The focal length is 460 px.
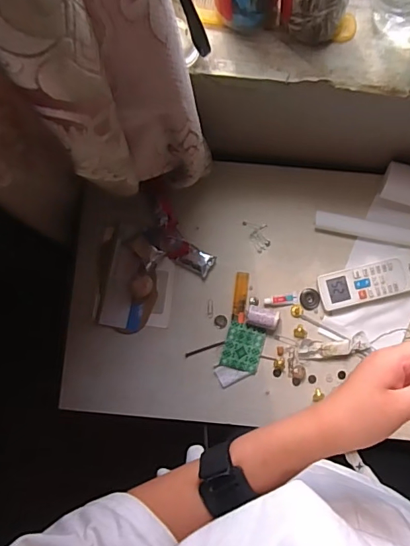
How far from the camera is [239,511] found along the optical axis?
30.5 cm

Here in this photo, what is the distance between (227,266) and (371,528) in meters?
0.42

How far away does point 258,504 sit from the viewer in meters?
0.31

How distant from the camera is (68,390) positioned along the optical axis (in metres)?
0.68

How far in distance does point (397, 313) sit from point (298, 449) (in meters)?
0.40

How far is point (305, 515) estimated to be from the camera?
0.967 ft

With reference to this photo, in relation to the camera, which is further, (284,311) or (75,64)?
(284,311)

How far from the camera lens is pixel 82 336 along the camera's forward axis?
2.287 feet

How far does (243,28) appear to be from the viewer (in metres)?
0.54

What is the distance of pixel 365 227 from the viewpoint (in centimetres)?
67.3

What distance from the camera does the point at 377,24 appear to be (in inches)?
20.86

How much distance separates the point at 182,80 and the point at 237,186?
0.30m

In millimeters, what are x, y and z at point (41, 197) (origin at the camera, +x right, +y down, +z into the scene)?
(-199, -90, 619)

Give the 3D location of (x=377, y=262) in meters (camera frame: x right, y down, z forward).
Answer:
(0.259, -0.013, 0.657)

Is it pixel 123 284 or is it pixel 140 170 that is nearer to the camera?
pixel 140 170

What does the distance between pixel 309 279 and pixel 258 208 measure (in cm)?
13.3

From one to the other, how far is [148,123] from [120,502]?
0.34 meters

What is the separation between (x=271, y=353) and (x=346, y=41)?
0.41 m

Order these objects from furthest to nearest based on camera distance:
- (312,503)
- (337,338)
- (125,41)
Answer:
(337,338), (125,41), (312,503)

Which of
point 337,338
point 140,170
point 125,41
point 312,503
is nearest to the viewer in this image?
point 312,503

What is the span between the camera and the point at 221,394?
0.66 meters

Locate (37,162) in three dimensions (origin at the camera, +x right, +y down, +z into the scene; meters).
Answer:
(-0.184, -0.121, 0.563)

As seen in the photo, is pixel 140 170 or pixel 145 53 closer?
pixel 145 53
